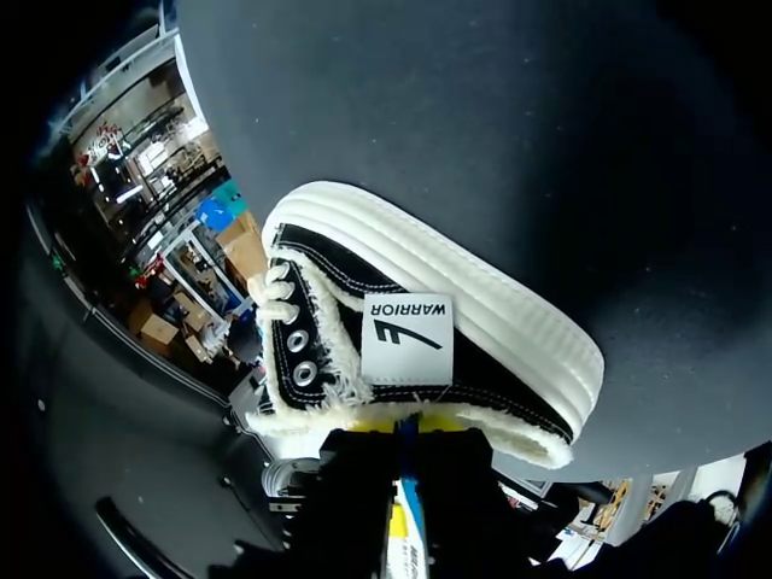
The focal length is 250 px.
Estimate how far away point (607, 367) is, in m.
0.089
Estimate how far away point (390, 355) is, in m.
0.095
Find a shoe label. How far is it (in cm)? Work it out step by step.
Location: (405, 326)
Edge pixels: (407, 293), (407, 384)
Size in the image = 384 - 293 = 91 px
Real size ~ 3.5 cm
Depth = focal length * real size / size in the image = 250 * 3.5 / 91 = 9.6 cm
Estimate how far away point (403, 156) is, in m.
0.094
